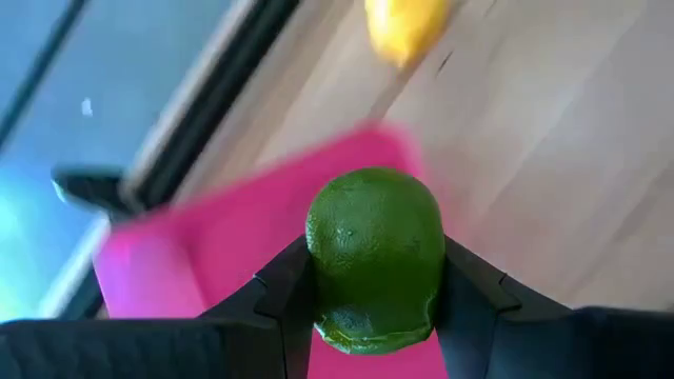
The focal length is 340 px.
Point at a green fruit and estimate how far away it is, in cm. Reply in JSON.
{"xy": [375, 235], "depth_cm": 8.5}
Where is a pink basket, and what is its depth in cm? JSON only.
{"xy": [179, 258], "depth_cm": 19.1}
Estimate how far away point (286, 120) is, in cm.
23.7
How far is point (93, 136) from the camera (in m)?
1.295
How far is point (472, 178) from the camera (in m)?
0.212
